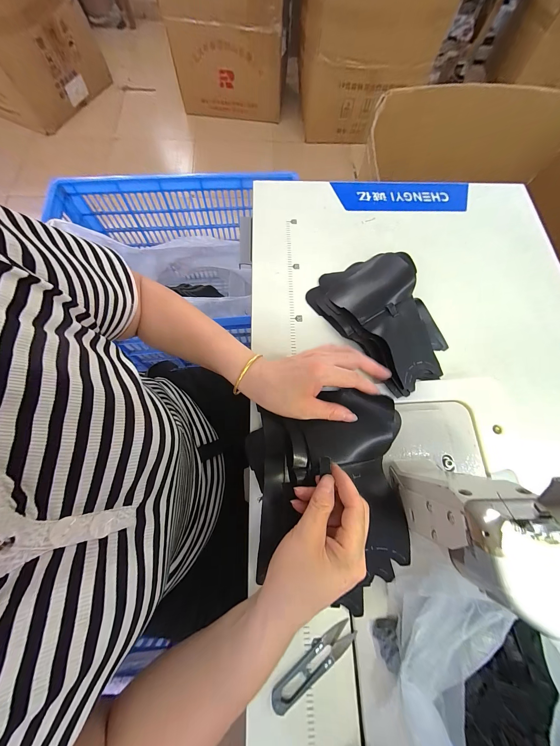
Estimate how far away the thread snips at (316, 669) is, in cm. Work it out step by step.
Edge pixels: (353, 630), (273, 711)
Actual size ~ 11.8 cm
Size in pixels = sqrt((353 - 273)**2 + (711 - 630)**2) = 114 px
Focal length ~ 260 px
Depth = focal length * actual size / size in pixels = 260 * 11.8 / 114 = 26.9 cm
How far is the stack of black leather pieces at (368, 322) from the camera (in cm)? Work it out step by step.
Edge pixels: (352, 264), (407, 397)
Actual size ~ 21.4 cm
Size in pixels = sqrt((407 - 352)**2 + (397 - 264)**2) = 144 px
Depth = focal length * actual size / size in pixels = 260 * 21.4 / 144 = 38.6 cm
